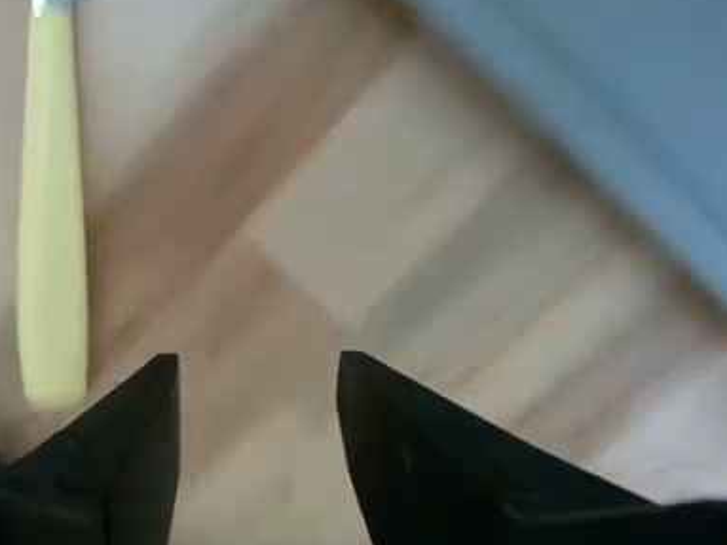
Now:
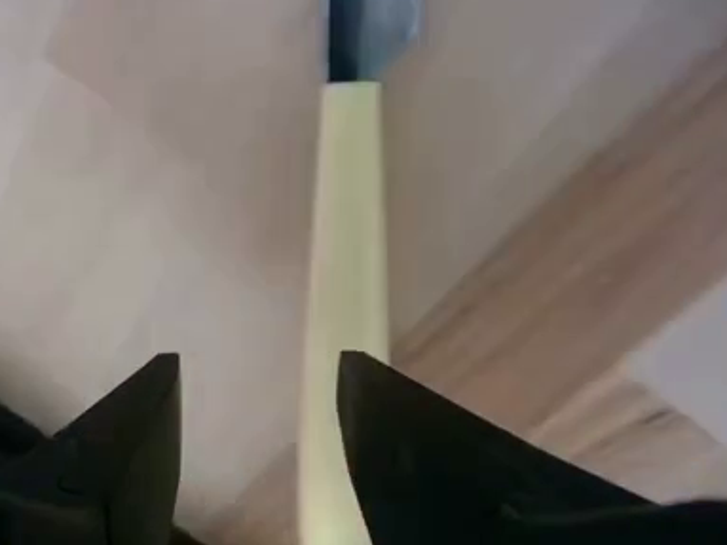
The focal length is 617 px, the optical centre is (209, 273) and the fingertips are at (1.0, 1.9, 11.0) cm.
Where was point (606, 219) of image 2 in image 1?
[227, 116]
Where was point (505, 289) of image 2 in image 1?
[164, 169]
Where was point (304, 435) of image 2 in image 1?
[21, 302]
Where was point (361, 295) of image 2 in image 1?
[65, 185]
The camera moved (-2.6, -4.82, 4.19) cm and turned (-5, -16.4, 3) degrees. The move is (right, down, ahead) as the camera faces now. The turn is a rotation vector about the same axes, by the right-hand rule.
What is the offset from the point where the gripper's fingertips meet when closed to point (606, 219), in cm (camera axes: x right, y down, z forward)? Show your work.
Match in image 1: (227, 116)
Lens distortion: small
Corrected for the turn = (227, 116) rotated by (5, 16.4, -3) degrees = (403, 42)
Parallax in x = 403 - 606 = -203 px
Pixels from centre = 403 - 209 = 194 px
Depth = (focal length × move right - pixels from centre × move ahead) / parallax = (617 × (-2.6) - 194 × 4.19) / (-203) = (-1604.2 - 812.86) / (-203) = -2417.06 / (-203) = 11.9 cm
Right of the camera ≈ 7.8 cm
Down from the camera ≈ -1.1 cm
From the fingertips = (right, down, depth) - fingertips = (7.8, -1.1, 11.9) - (1.0, 1.9, 11.0) = (6.8, -3.0, 0.9) cm
Between the fingers? no
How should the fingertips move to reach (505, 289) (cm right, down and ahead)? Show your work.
Match in image 1: (164, 169)
Lens distortion: small
Corrected for the turn = (164, 169) rotated by (5, 16.4, -3) degrees = (336, 108)
Parallax in y = 108 - 289 = -181 px
Pixels from centre = 108 - 273 = -165 px
Depth = (focal length × move down - pixels from centre × move ahead) / parallax = (617 × (-4.82) - (-165) × 4.19) / (-181) = (-2973.94 - (-691.35)) / (-181) = -2282.59 / (-181) = 12.6 cm
Right of the camera = (x - centre x) × depth / focal length = (505 - 209) × 12.6 / 617 = 6.0 cm
Down from the camera = (y - centre y) × depth / focal length = (289 - 273) × 12.6 / 617 = 0.3 cm
From the fingertips = (right, down, depth) - fingertips = (6.0, 0.3, 12.6) - (1.0, 1.9, 11.0) = (5.0, -1.6, 1.6) cm
Between the fingers? no
